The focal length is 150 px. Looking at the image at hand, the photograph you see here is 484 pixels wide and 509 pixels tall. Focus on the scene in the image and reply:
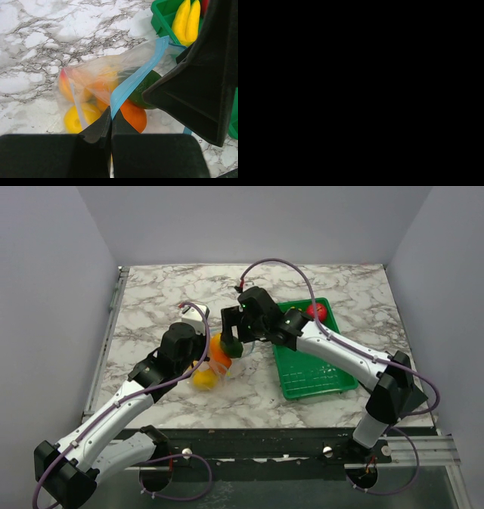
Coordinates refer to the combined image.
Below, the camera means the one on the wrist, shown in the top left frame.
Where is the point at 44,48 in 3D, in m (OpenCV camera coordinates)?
(-0.193, -0.108, 0.366)

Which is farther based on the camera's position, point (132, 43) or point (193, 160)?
point (132, 43)

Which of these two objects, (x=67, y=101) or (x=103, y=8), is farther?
(x=103, y=8)

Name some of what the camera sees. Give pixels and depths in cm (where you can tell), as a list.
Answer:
- zipper (137,76)
- yellow lemon (76,118): 29.6 cm

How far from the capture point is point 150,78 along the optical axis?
8.30 inches

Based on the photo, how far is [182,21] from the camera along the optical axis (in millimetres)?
380

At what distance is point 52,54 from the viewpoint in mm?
364

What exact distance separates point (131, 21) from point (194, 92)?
365 millimetres

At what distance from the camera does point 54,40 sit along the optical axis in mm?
374

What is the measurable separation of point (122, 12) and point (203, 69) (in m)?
0.39

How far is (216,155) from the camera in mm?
344

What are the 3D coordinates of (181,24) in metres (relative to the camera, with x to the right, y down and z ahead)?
(0.160, -0.174, 0.378)

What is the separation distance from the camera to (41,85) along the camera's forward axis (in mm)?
343

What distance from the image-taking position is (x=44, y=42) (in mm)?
370

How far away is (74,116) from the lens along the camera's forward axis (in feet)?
0.98

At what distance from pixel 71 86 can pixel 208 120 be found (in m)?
0.25

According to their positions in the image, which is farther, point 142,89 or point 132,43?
point 132,43

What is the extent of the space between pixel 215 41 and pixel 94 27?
37.5 centimetres
